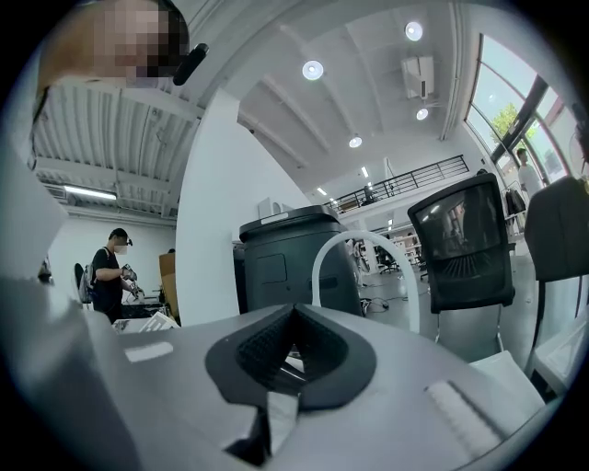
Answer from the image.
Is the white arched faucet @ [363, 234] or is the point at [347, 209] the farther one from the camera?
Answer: point at [347, 209]
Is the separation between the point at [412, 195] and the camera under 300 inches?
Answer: yep
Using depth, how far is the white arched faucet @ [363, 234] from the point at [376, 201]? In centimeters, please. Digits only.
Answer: 642.4
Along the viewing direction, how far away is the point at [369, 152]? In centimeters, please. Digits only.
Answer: 549.3
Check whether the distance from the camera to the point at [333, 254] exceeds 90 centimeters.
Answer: nope
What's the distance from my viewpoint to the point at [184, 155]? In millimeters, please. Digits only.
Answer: 1415
